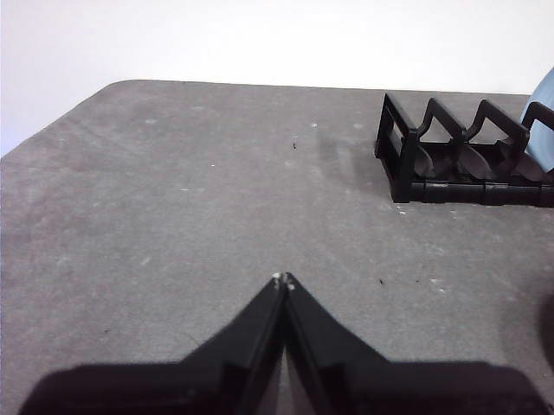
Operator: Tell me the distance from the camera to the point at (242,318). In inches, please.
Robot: about 3.9 inches
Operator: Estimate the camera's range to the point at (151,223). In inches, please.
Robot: about 14.1 inches
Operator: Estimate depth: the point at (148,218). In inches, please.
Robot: about 14.3 inches
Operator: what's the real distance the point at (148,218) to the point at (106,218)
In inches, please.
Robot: about 1.5 inches
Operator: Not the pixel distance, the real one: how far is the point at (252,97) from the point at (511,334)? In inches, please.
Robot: about 21.4 inches
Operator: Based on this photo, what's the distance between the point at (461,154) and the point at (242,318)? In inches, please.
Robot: about 16.4 inches
